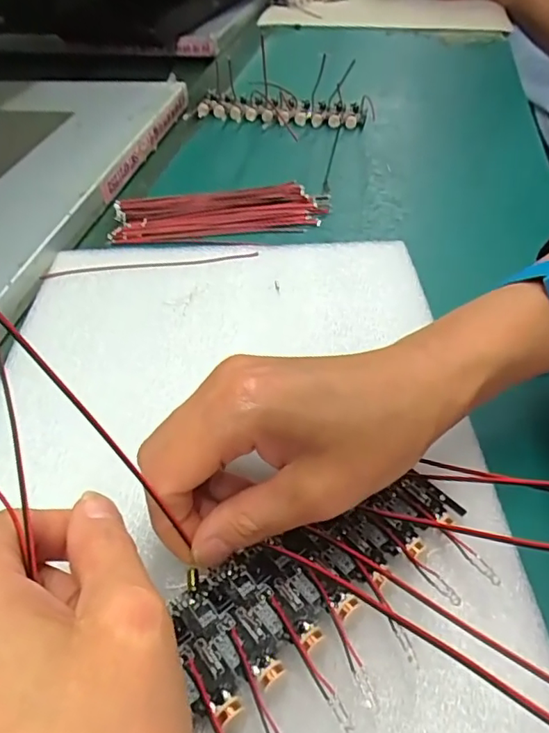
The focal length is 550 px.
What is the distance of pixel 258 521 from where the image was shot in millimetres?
176

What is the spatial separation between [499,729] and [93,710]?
0.389 ft

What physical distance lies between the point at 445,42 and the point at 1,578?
82.6cm

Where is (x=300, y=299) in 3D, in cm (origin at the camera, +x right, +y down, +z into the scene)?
(1.5, -3.8, 30.8)

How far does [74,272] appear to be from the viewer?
0.329 m

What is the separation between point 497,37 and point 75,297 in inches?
28.45

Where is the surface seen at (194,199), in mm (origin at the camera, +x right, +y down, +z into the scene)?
(-59, -123, 405)

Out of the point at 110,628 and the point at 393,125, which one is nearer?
the point at 110,628

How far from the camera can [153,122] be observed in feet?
1.581

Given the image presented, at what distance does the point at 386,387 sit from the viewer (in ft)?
0.579

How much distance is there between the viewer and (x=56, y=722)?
0.105 m

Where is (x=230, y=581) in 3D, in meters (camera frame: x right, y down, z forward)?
(-0.015, 0.074, 0.189)

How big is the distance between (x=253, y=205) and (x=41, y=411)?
0.716 ft

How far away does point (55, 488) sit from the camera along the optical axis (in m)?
0.223

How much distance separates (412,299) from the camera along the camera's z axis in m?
0.303

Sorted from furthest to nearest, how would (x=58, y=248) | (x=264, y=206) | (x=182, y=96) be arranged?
(x=182, y=96) → (x=264, y=206) → (x=58, y=248)

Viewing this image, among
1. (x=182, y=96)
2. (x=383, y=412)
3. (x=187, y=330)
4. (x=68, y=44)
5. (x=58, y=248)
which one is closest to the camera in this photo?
(x=383, y=412)

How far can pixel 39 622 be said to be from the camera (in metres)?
0.118

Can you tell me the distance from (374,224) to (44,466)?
0.267 m

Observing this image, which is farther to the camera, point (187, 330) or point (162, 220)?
point (162, 220)

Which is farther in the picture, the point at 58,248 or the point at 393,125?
the point at 393,125

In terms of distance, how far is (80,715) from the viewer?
106mm

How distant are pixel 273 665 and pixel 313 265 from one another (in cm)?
22.8
